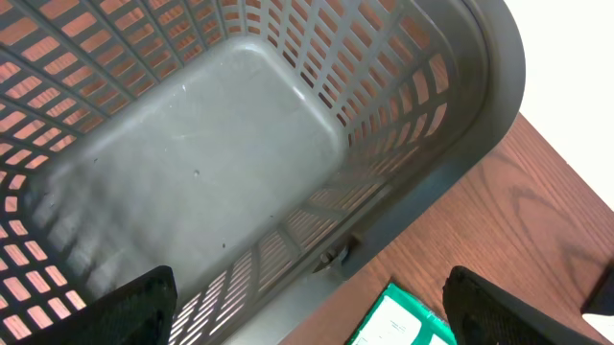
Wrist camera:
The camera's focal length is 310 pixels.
Distance from the claw tips to the green packet near x=399, y=322 is estimated at 0.37 metres.
Distance from the claw tips to the grey basket near x=218, y=176 is estimated at 0.33 metres.
